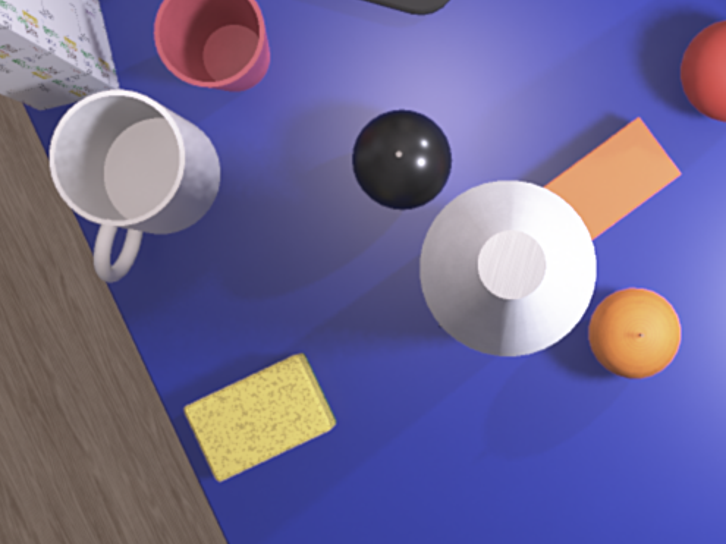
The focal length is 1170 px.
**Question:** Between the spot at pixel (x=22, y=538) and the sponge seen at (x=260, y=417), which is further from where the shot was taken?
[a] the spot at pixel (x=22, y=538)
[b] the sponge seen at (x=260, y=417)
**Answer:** a

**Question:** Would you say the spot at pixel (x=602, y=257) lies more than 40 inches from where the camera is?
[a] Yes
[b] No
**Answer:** b

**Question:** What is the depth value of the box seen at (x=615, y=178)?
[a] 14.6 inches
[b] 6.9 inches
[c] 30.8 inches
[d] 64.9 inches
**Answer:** c

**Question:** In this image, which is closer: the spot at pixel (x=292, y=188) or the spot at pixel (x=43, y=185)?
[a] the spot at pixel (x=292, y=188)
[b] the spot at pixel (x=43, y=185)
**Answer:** a

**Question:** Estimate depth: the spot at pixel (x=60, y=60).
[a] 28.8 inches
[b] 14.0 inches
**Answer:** a

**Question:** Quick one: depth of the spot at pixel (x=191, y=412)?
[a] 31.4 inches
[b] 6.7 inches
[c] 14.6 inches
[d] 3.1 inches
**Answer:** a

